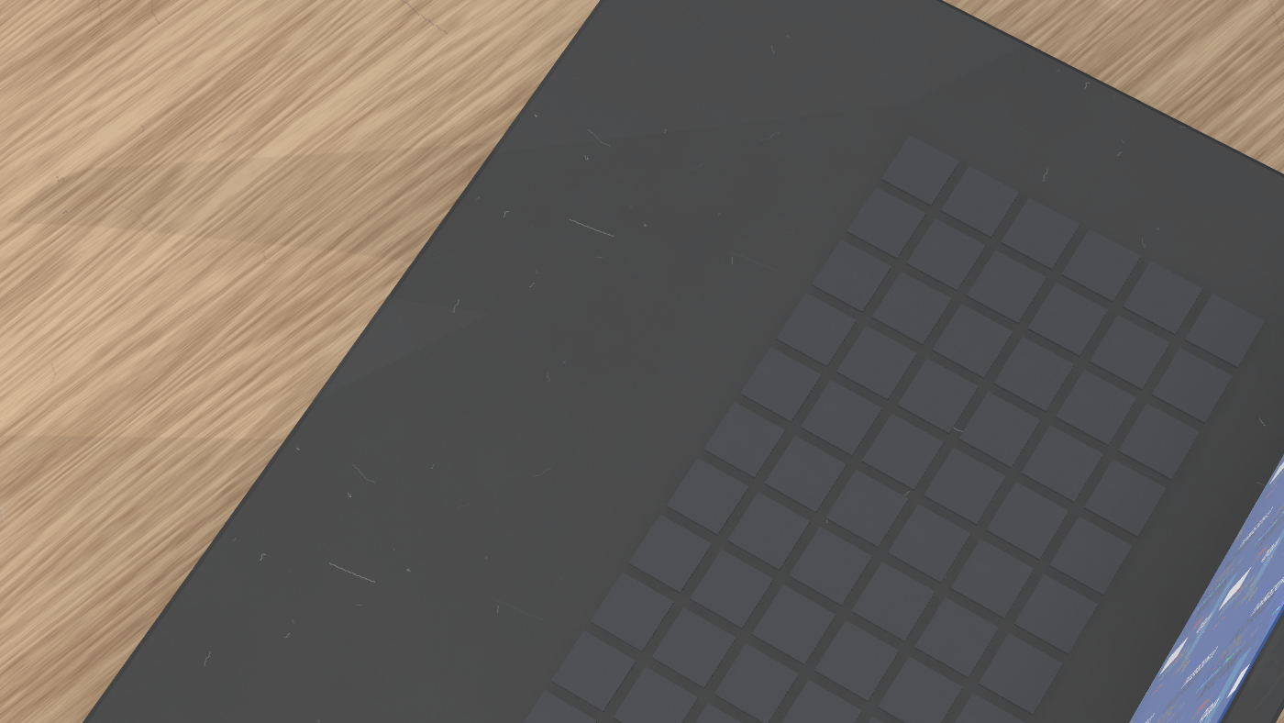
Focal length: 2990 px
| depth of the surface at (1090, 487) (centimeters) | 80 |
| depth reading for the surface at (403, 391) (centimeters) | 81 |
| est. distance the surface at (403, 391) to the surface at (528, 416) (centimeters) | 4 |
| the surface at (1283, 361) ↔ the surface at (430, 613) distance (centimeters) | 24 |
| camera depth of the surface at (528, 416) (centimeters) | 81 |
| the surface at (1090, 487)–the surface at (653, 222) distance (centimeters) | 14 |
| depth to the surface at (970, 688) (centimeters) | 78 |
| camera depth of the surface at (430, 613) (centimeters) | 79 |
